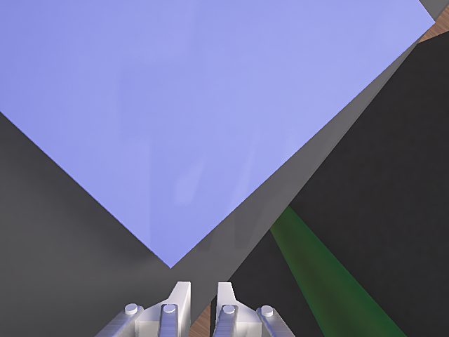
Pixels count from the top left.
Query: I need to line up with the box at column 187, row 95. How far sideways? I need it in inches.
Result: Left 0.2 inches
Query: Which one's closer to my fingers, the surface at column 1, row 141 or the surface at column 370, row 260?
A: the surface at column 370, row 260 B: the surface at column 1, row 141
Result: B: the surface at column 1, row 141
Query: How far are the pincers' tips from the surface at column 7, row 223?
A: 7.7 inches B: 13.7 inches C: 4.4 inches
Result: C: 4.4 inches
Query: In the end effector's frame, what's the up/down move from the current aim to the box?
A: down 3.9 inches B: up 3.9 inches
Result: B: up 3.9 inches
